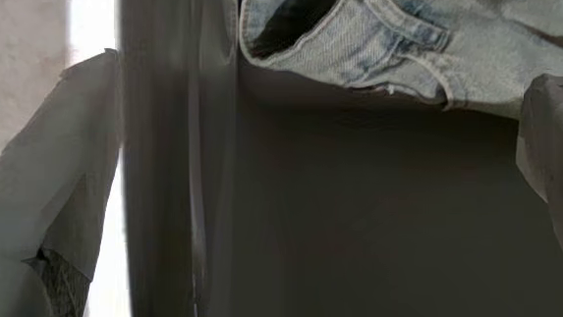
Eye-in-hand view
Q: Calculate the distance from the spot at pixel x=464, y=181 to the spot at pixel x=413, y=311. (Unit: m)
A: Approx. 0.078 m.
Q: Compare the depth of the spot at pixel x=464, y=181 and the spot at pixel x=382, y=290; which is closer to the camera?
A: The spot at pixel x=382, y=290.
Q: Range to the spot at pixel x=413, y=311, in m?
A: Approx. 0.239 m.
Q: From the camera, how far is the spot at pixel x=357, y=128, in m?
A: Approx. 0.322 m.
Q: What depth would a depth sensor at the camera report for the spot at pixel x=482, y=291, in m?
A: Approx. 0.246 m.
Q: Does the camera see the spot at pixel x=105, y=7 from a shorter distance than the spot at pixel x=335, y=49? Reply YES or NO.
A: NO.
